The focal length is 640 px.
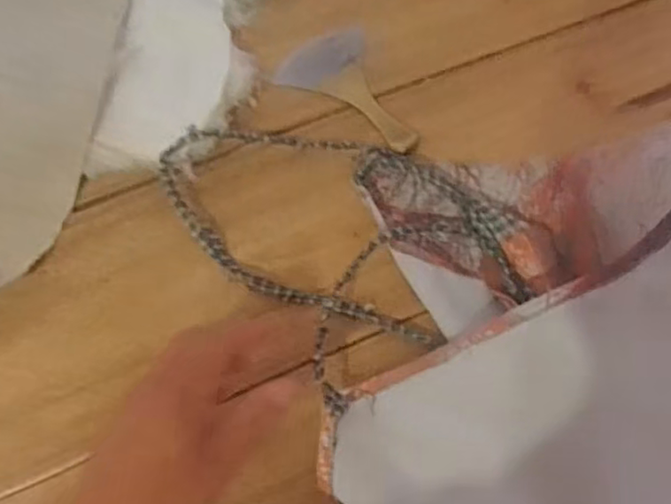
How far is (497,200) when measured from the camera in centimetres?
47.7

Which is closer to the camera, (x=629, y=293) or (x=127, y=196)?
(x=629, y=293)

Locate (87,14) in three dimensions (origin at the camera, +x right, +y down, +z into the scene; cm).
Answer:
(-20.6, -20.1, 57.2)

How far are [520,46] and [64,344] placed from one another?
43.0cm

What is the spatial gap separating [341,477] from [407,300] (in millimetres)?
129

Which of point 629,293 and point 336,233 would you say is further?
point 336,233

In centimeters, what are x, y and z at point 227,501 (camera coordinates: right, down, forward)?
(-6.8, 16.1, 41.8)

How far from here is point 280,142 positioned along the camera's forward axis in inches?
20.18

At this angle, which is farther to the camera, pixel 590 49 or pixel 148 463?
pixel 590 49

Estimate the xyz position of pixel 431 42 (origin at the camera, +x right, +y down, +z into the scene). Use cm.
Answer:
(8.5, -18.0, 54.5)

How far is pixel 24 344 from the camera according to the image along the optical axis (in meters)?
0.49

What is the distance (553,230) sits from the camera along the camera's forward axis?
44.3 cm

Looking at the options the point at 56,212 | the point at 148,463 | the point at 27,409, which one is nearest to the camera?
the point at 148,463

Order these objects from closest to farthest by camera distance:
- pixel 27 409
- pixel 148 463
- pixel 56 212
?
pixel 148 463
pixel 27 409
pixel 56 212

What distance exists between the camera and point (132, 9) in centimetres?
57.9

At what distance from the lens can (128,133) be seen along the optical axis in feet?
1.75

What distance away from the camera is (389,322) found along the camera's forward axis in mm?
446

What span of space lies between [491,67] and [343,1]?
0.486ft

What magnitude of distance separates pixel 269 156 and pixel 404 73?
0.14 meters

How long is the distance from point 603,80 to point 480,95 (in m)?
0.10

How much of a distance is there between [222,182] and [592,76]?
313mm

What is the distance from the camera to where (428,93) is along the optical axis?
52.6 centimetres

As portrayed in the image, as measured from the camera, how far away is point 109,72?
54.7cm
